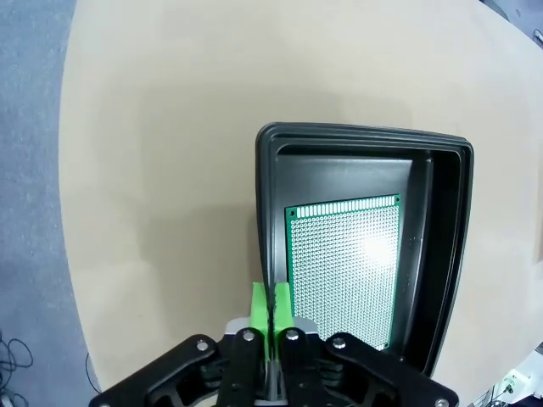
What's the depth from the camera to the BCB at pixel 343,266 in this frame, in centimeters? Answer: Around 16.7 centimeters.
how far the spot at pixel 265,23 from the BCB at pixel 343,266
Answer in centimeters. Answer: Close to 16.9 centimeters.
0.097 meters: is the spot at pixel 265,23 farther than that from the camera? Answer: Yes.
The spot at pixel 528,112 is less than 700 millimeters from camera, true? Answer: Yes.
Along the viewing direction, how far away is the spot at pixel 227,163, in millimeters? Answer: The depth is 191 millimeters.
